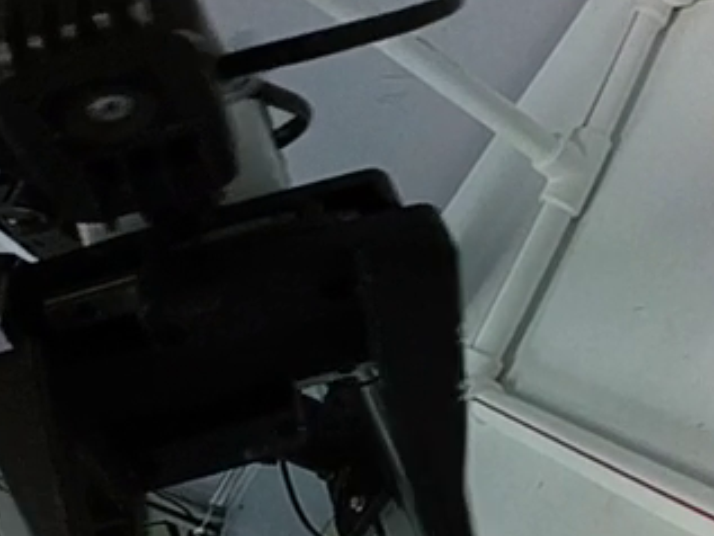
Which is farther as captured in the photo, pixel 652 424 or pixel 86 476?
pixel 652 424

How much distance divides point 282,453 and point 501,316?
0.401 meters

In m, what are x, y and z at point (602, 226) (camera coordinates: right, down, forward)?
(0.181, -0.032, 0.555)

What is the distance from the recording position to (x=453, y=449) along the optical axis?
0.478ft

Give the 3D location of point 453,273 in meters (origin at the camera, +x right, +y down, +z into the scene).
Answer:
(0.020, 0.001, 0.163)

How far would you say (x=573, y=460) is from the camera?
1.524 feet

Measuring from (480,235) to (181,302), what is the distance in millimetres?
576

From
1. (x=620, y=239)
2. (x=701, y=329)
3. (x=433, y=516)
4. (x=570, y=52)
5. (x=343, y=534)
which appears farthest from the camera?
(x=570, y=52)

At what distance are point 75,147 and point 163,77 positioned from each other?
2.2cm

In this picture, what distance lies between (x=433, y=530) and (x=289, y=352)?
66 millimetres

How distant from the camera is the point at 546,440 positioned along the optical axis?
496 mm

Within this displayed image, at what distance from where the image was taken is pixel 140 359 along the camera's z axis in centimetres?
18.7

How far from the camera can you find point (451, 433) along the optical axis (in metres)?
0.147

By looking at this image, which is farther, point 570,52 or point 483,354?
point 570,52

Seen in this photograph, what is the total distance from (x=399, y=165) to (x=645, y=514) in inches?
19.57

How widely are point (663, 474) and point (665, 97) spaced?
0.307 m

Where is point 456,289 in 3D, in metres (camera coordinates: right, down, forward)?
(0.021, 0.004, 0.161)

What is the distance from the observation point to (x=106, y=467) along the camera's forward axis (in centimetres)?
18.0

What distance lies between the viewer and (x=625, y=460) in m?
0.423

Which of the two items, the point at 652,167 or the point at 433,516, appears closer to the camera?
the point at 433,516

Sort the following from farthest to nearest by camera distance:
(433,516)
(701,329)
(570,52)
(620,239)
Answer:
(570,52) > (620,239) > (701,329) > (433,516)

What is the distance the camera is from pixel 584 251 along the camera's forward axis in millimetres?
563

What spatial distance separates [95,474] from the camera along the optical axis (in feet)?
0.556
